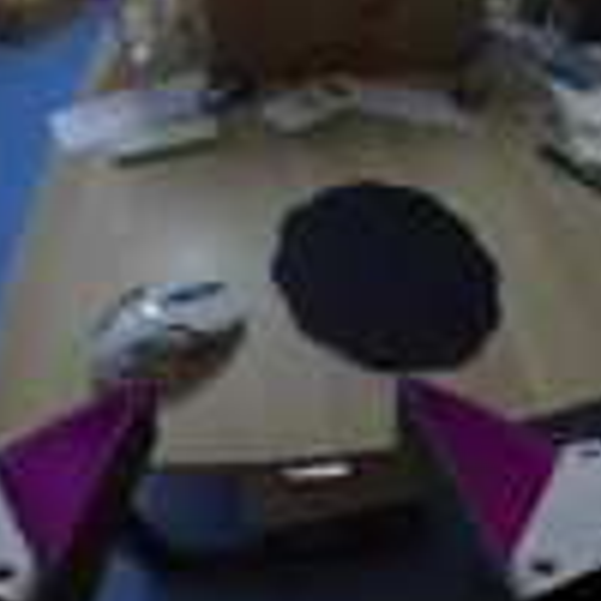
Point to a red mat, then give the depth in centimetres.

can't see any red mat

What is the depth value of pixel x=435, y=321 in centimetres? Digits only.

41.8

For pixel x=387, y=339 and pixel x=441, y=129, whose distance to the camera is larger?

pixel x=441, y=129

Please report the distance between the lens and the round black mouse mat at x=387, y=273. I need it in centimetres. Digits only.

44.8

At which pixel can you see the wooden desk, and how far away, in centimetres?

x=555, y=297, 44.0 centimeters

